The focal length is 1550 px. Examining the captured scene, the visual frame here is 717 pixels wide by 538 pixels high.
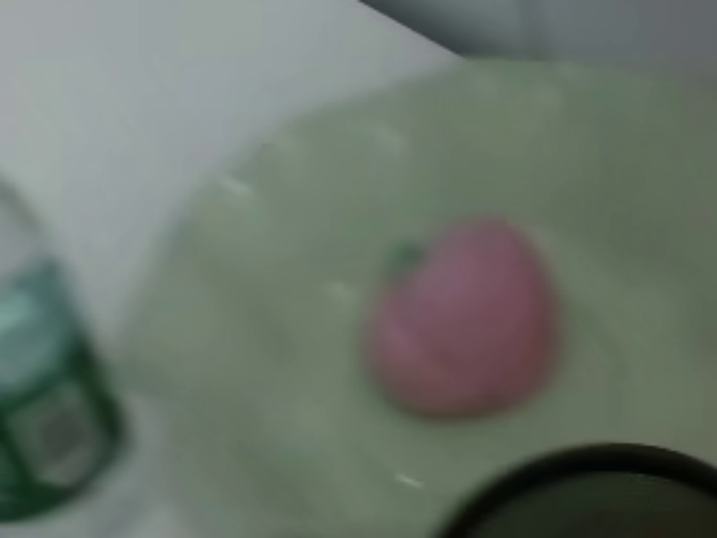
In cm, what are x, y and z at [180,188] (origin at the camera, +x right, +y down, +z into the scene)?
(-7.0, -3.2, 60.6)

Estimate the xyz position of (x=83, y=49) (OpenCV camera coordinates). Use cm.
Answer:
(-12.3, -9.8, 69.0)

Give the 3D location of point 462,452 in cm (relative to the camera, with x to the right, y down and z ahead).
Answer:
(3.2, 5.6, 48.1)

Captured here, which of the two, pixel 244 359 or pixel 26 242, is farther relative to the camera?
pixel 244 359

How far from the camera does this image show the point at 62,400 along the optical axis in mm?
458

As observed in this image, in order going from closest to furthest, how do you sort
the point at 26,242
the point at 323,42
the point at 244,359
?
the point at 26,242, the point at 244,359, the point at 323,42

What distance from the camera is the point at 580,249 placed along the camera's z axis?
53.0cm

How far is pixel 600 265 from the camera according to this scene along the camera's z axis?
52.4 centimetres

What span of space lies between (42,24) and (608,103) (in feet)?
1.011

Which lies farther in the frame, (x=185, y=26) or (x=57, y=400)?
(x=185, y=26)

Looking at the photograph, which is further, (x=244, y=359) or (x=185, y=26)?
(x=185, y=26)

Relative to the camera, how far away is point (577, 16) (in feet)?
1.940

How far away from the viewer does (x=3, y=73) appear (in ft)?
2.259

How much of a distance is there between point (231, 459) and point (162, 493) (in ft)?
0.087

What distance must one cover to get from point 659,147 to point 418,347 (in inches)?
4.23

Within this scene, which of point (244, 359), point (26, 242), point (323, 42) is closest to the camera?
point (26, 242)

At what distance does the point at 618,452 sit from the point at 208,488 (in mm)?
175

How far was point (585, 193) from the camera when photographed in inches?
20.83

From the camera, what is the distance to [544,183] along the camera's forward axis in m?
0.536

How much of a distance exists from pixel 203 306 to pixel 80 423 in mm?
61

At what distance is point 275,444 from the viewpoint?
494mm

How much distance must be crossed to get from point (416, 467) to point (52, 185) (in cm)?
22.1

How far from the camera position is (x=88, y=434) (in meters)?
0.474
